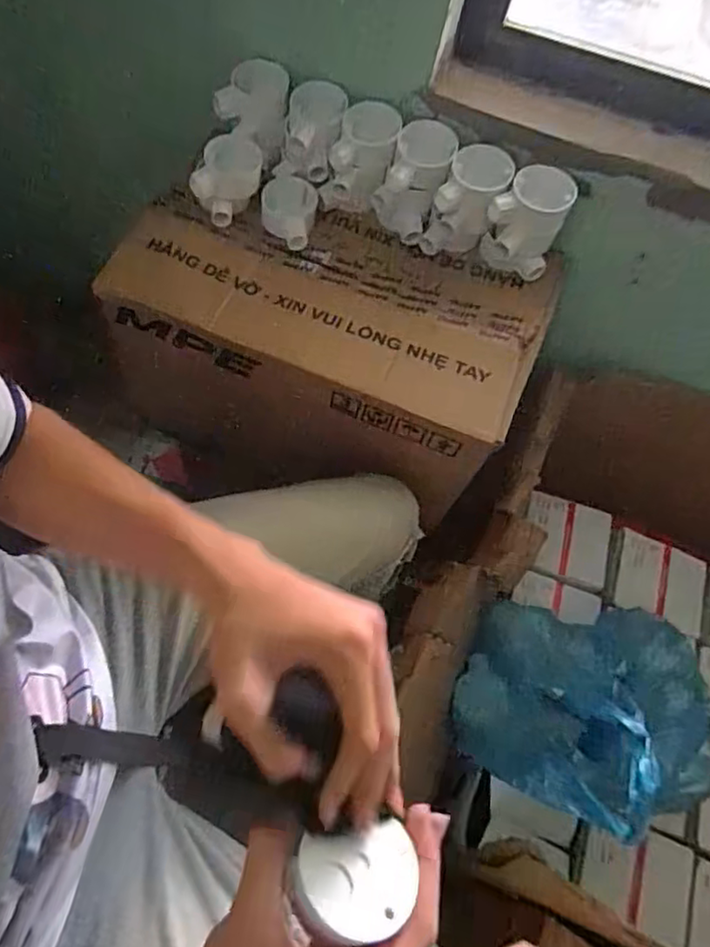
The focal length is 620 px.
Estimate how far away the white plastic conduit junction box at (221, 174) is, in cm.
70.8
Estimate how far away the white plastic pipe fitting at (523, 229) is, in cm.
67.6
